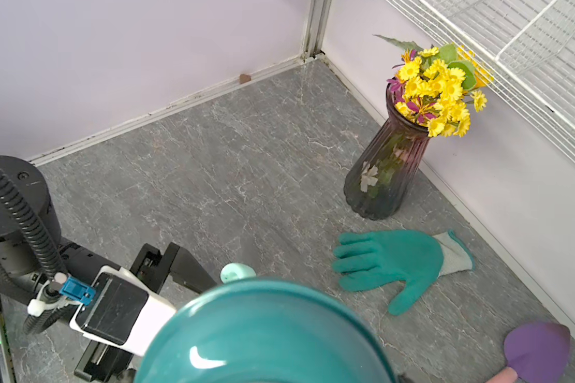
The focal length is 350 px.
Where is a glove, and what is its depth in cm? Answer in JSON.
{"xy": [382, 258], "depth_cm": 54.5}
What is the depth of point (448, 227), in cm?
59.9
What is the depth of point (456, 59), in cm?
39.8
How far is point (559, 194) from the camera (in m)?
0.47
